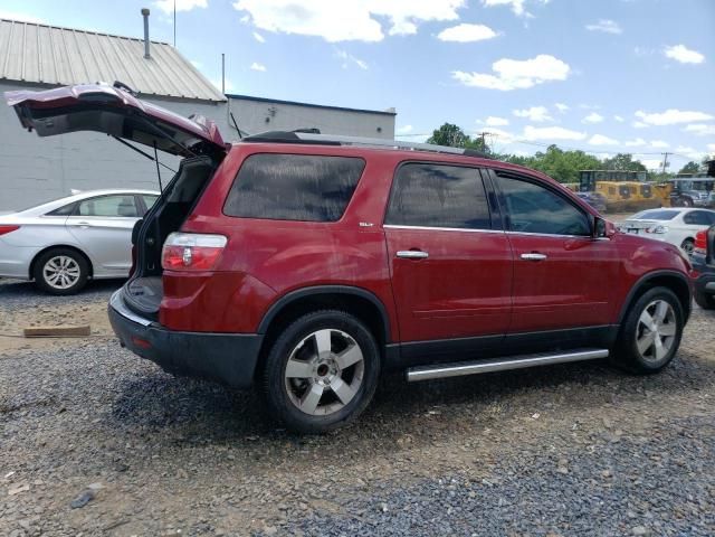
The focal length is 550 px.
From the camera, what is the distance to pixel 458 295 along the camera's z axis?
3.81 metres

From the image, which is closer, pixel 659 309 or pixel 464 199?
pixel 464 199

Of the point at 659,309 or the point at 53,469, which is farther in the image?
the point at 659,309

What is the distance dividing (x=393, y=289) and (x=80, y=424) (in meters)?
2.24

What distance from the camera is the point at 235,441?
11.4 ft

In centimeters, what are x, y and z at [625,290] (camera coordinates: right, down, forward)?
(218, 18, 451)

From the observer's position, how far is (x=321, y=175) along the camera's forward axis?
3570mm

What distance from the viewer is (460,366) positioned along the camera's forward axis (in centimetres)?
382

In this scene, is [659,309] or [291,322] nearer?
[291,322]

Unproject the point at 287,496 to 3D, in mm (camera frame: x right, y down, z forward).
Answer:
(-363, 1182, 2875)

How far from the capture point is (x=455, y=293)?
12.4ft

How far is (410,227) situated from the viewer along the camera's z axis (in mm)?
3668

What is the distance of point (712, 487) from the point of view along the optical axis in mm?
3018

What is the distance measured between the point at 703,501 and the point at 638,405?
1.32m

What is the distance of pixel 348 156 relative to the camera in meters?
3.66

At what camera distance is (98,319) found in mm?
6551

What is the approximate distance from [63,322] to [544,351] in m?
5.31

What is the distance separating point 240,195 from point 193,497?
67.1 inches

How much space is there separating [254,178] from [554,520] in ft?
8.20

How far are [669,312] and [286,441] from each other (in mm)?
3516

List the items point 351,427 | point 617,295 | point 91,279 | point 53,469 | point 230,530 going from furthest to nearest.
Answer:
point 91,279, point 617,295, point 351,427, point 53,469, point 230,530

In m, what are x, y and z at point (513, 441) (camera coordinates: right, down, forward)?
(0.99, 1.10, 3.53)

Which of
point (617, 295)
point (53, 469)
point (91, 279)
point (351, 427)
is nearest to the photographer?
point (53, 469)
